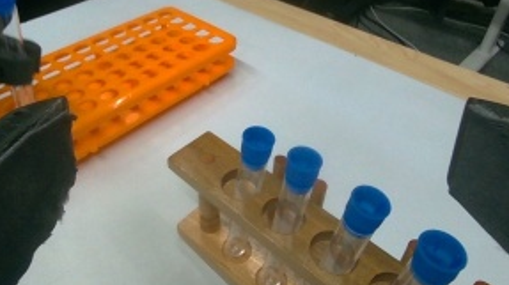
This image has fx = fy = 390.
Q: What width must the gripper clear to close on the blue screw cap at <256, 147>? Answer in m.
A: 0.015 meters.
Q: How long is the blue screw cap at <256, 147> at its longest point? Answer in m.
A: 0.021 meters.
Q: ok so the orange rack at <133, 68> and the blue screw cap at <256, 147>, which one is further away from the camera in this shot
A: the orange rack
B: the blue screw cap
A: A
